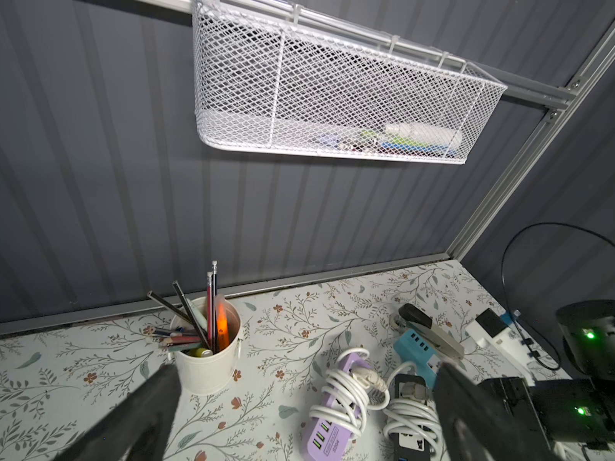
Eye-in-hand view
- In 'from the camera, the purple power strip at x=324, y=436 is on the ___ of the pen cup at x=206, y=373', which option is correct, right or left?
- Right
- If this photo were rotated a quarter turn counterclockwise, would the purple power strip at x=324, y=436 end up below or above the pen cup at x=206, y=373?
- Above
